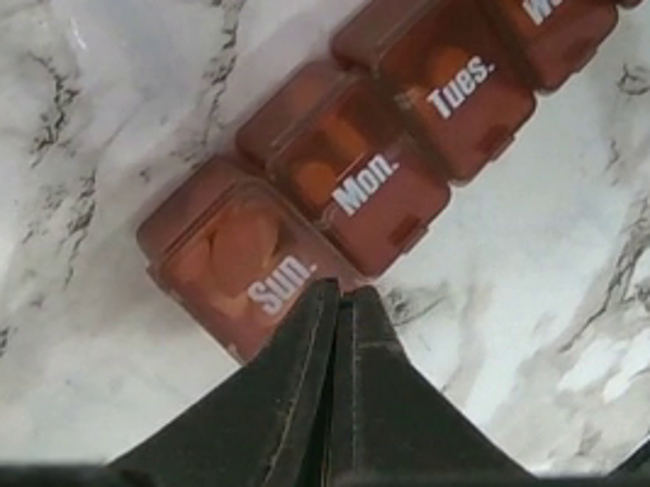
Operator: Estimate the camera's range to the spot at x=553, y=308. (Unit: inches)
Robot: 10.6
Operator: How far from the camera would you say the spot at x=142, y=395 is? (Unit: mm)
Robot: 216
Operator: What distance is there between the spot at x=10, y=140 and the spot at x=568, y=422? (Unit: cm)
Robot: 18.8
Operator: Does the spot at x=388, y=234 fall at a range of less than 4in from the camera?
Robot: No.
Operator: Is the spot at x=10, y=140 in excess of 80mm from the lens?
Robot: Yes.
